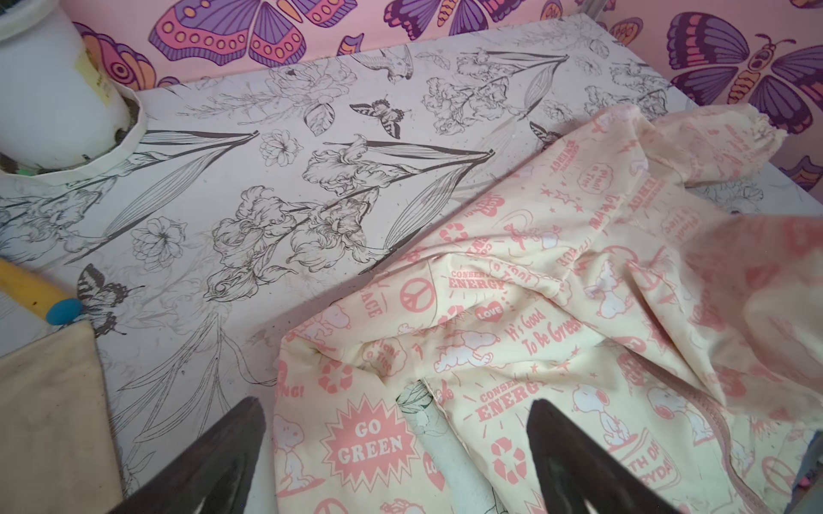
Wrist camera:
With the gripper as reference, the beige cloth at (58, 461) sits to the left.
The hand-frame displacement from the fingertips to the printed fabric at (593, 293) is 8.1 inches right, 3.4 inches down and 7.5 inches forward.
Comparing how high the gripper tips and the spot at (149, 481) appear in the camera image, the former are higher.
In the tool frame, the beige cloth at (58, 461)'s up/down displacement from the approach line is 5.8 inches down.
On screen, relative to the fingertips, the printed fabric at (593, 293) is higher.
